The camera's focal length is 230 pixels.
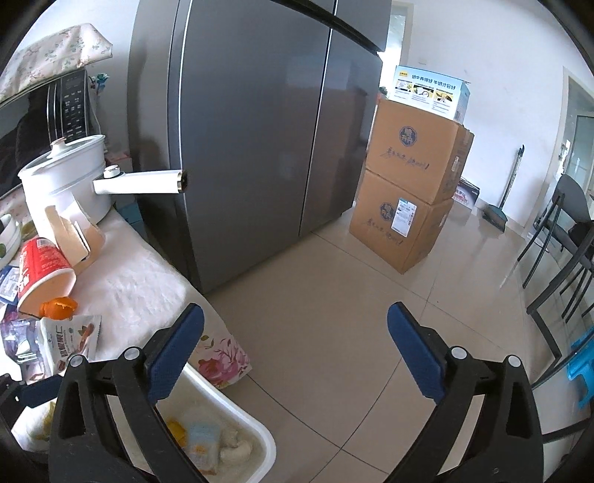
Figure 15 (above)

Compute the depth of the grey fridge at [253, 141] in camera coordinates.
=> ~47.3 centimeters.
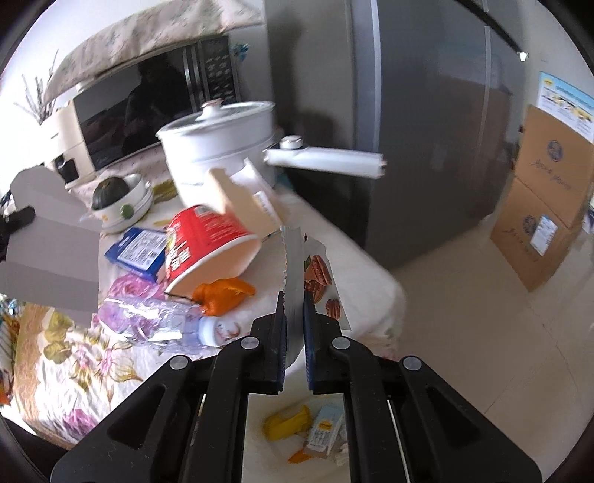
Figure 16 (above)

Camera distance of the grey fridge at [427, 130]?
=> ~36.4 centimeters.
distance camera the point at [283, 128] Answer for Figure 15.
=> ~52.4 centimeters.
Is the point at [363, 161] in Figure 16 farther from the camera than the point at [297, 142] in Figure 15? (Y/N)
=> N.
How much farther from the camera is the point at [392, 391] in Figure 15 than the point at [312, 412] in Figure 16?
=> 8.3 centimeters.
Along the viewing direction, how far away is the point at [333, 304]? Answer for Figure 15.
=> ~68.1 centimeters.
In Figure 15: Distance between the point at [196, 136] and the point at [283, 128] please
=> ~24.0 centimeters.
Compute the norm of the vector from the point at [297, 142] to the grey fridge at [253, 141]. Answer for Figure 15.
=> ~16.1 centimeters.
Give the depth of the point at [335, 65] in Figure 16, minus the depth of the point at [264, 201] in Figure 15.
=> -25.1 centimeters.
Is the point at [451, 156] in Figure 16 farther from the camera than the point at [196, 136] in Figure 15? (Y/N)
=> Y.
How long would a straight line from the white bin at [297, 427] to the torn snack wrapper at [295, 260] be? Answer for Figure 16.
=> ~42.5 centimeters.
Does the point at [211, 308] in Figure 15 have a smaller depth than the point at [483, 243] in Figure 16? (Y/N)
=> Y.
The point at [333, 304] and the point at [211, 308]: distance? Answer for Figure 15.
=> ~45.3 centimeters.
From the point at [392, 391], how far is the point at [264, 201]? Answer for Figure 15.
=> ~61.1 centimeters.
